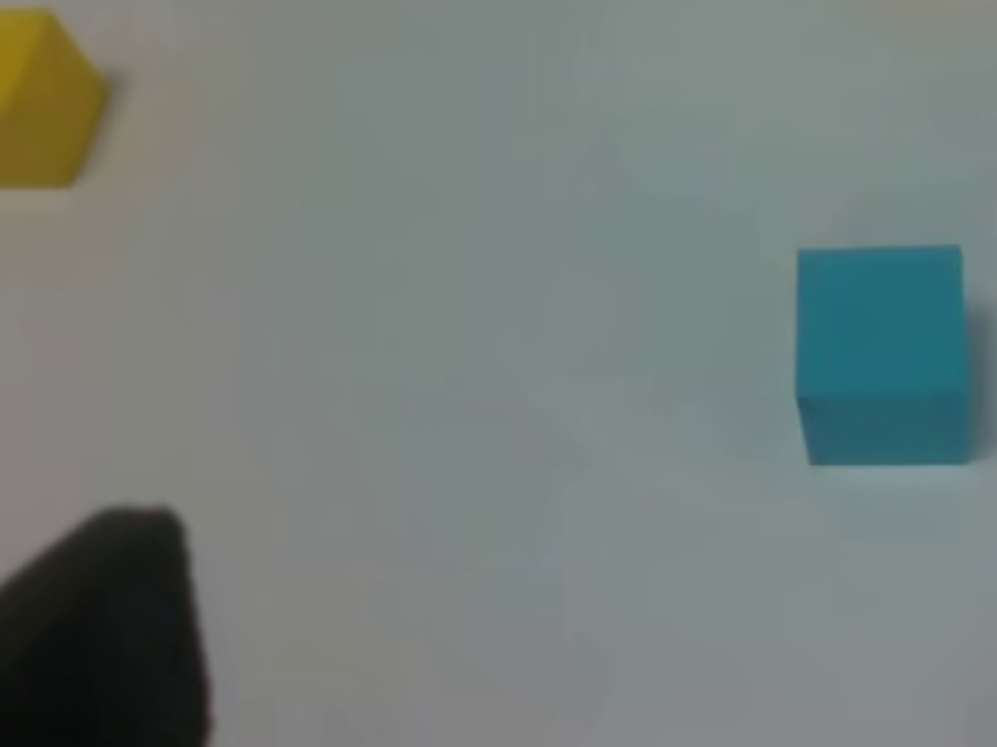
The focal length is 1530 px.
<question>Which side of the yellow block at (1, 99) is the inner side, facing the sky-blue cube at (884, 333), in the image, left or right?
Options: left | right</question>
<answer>right</answer>
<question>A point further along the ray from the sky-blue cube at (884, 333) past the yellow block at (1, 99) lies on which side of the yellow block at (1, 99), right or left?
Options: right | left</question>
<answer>left</answer>
